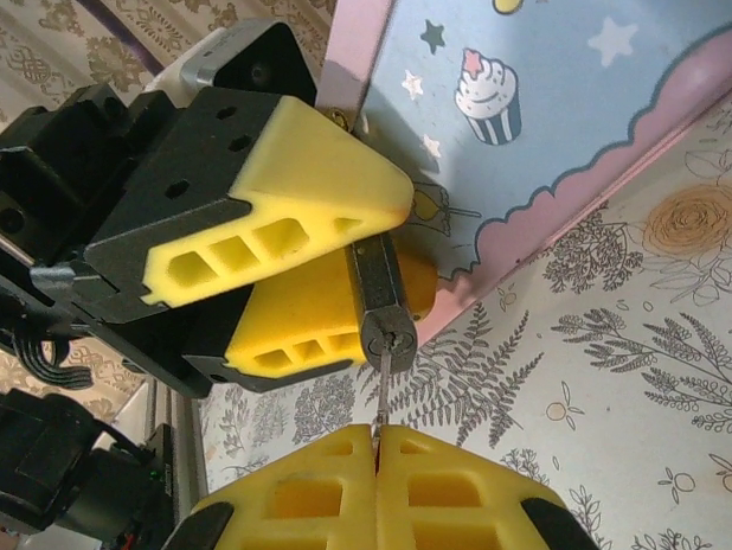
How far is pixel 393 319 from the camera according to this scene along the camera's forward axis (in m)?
0.099

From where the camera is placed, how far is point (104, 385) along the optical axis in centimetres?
67.8

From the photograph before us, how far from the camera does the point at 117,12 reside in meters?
0.582

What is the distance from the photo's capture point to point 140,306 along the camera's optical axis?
0.111 m

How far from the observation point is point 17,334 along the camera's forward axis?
0.143 m

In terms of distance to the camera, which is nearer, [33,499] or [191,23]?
[33,499]

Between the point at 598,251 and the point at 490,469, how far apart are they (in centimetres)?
18.7

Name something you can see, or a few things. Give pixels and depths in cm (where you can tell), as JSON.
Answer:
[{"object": "key", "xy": [385, 378]}, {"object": "tin", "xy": [545, 95], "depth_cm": 8.3}, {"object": "padlock", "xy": [385, 308], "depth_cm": 9.8}]

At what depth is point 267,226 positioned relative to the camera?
0.103 metres

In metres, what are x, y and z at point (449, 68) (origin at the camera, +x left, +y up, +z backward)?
(-0.017, 0.042, -0.093)

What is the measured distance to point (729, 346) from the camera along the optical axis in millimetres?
159

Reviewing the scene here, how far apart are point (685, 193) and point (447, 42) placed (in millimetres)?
177

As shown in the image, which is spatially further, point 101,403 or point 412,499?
point 101,403

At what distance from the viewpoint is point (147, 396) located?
62.7 centimetres

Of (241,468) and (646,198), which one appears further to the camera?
(241,468)

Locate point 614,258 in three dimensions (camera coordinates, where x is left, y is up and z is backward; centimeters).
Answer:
(-11.8, 0.8, -21.7)

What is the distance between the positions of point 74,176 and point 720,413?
0.206 m

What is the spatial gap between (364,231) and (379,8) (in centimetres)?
4.7
